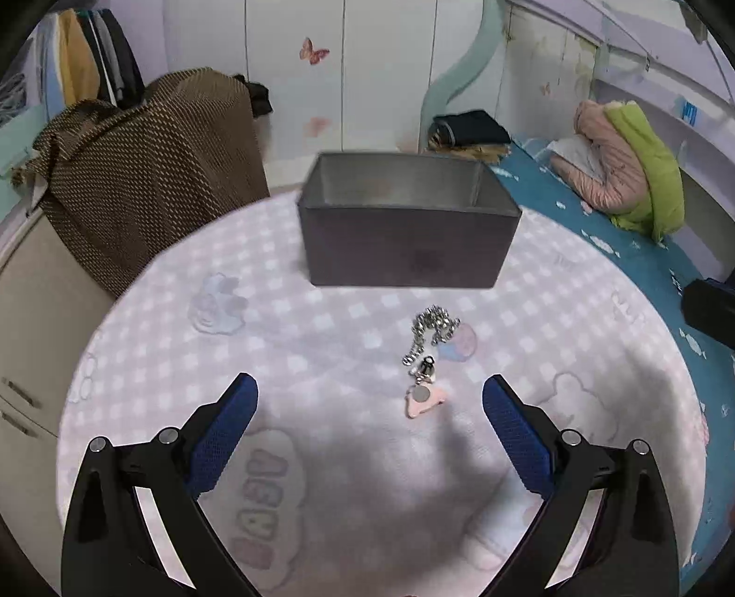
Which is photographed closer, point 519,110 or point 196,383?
point 196,383

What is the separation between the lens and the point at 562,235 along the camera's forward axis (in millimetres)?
260

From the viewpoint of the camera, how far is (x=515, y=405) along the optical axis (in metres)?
0.085

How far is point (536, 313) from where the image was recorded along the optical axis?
0.191 m

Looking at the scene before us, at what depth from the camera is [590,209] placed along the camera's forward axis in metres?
0.884

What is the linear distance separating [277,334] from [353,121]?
123.6cm

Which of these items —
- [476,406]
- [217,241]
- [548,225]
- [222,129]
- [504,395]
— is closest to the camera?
[504,395]

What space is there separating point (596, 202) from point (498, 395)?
4.120 feet

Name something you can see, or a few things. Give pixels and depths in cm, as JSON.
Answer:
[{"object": "round table", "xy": [183, 360], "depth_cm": 16.4}, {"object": "pink pendant", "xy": [433, 397], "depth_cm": 14.9}, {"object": "grey open box", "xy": [407, 239], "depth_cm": 17.4}]

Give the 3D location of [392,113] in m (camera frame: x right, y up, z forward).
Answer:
(0.112, 0.842, 1.109)

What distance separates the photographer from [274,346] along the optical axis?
0.573 ft

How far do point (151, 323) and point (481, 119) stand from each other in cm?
132.9

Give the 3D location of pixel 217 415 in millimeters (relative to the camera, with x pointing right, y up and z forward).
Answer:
(-49, -38, 79)

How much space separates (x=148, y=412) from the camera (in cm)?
13.6

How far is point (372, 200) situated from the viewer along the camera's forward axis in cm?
25.2

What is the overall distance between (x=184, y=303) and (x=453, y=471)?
0.726 ft

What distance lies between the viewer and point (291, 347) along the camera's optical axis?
0.175 metres

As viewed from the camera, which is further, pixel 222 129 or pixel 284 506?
pixel 222 129
